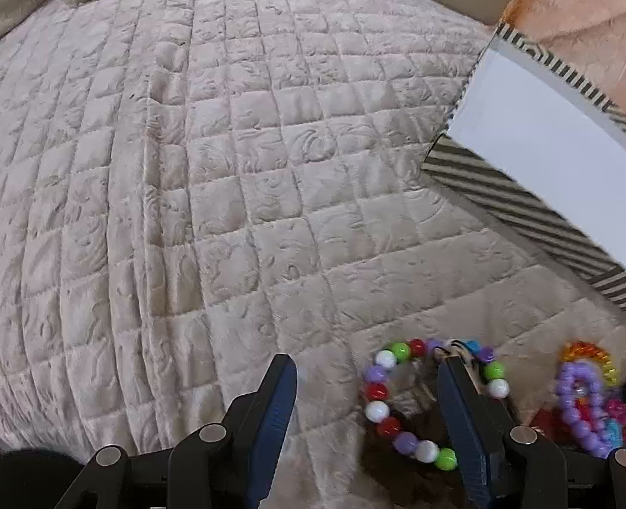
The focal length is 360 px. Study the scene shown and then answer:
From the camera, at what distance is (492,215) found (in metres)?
0.219

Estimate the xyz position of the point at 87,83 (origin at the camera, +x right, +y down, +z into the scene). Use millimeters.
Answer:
(-184, -137, 227)

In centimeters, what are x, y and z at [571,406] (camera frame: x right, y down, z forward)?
(13.0, 7.7, 13.9)

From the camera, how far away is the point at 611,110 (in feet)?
0.897

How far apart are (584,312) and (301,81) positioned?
0.859 ft

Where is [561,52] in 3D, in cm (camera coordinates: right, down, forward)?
(28.9, -25.8, 31.8)

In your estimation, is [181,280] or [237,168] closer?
[181,280]

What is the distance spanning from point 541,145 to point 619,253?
11.5 cm

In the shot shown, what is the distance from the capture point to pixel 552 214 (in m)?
0.183

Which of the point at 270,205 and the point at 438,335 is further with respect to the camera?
the point at 270,205

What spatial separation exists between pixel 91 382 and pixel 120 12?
13.45 inches

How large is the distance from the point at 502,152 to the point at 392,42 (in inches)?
5.79

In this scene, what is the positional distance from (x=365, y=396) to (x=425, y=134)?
0.183m

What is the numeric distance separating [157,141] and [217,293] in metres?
0.108

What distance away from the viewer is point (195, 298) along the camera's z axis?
171mm

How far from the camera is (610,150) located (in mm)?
282

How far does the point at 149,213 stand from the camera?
184 millimetres

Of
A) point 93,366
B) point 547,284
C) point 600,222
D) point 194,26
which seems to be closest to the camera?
point 93,366

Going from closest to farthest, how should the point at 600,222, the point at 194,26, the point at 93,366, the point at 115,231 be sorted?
the point at 93,366 < the point at 115,231 < the point at 600,222 < the point at 194,26

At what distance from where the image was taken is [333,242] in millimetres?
195

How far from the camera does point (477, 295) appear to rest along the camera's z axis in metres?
0.193

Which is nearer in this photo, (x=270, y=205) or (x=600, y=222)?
(x=270, y=205)

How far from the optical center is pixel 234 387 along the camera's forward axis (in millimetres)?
156
